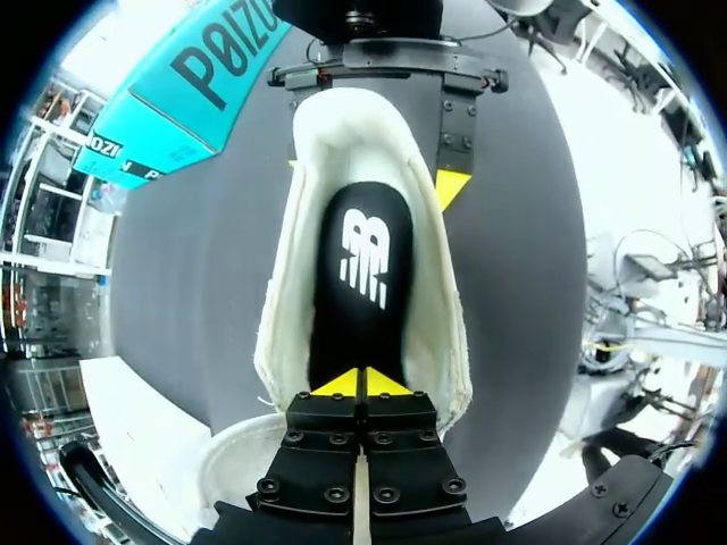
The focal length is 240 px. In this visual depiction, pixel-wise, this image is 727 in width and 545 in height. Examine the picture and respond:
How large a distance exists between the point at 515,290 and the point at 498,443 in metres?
0.137

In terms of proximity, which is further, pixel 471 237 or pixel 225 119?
pixel 225 119

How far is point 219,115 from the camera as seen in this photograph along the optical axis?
0.195 meters

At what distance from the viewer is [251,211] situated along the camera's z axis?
8.00 inches

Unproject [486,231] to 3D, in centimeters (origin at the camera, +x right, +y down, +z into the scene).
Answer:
(9.4, -3.8, 16.7)

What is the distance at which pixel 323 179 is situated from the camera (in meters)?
0.114

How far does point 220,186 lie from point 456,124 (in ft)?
0.774

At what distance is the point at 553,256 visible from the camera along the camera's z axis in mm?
155

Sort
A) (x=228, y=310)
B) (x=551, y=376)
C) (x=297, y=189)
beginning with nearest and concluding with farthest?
1. (x=297, y=189)
2. (x=551, y=376)
3. (x=228, y=310)

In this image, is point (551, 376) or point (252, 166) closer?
point (551, 376)

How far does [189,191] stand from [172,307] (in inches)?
5.68

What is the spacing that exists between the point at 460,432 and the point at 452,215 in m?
0.177

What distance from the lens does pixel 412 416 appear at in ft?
0.253

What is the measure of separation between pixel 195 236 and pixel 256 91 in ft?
0.691

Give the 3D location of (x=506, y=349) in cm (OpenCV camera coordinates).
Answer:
(10.9, 5.4, 15.8)

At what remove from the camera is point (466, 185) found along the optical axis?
172 millimetres

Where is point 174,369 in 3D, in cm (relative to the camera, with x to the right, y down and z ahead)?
(-23.7, 11.2, 21.2)

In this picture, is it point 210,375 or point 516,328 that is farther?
point 210,375

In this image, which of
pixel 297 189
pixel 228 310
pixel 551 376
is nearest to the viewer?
pixel 297 189

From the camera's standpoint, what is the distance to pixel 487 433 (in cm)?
15.4

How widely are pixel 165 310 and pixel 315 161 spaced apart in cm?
27.1

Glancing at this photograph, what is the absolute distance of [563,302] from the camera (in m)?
0.151

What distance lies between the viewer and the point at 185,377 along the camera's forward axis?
0.208 m
